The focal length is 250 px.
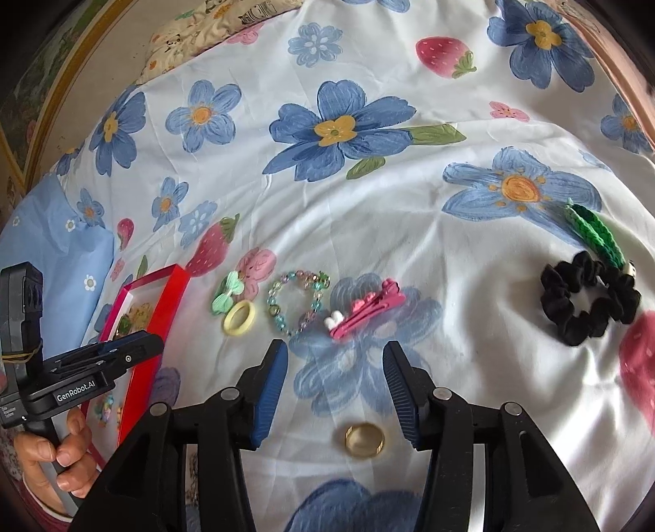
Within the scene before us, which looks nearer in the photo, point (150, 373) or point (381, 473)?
point (381, 473)

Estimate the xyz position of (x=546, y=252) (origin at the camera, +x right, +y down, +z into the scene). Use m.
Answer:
(0.153, -0.020, 0.131)

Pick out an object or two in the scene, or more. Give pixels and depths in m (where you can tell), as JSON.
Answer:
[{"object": "floral bedsheet", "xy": [368, 204], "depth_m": 0.248}, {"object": "pink clip", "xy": [366, 313], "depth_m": 0.173}, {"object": "gold ring", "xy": [364, 440]}, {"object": "black scrunchie", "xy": [588, 303]}, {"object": "pillow", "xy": [196, 24]}]

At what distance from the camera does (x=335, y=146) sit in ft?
1.219

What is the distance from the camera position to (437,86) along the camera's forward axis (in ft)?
1.104

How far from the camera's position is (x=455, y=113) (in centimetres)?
30.5

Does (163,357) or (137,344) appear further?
(163,357)

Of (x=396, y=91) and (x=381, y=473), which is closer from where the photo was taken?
(x=381, y=473)

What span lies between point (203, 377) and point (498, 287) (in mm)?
251

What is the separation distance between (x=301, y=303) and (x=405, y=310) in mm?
89

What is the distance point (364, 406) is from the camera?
0.137m

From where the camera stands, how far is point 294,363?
0.178m

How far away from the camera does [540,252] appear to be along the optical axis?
0.134m

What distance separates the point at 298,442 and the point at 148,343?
0.142 metres

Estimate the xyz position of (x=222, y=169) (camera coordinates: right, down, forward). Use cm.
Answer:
(-23.5, -23.8, 46.5)

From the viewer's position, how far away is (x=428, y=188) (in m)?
0.236

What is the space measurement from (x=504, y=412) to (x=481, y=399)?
0.190 feet

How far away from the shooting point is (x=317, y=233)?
25.2 centimetres
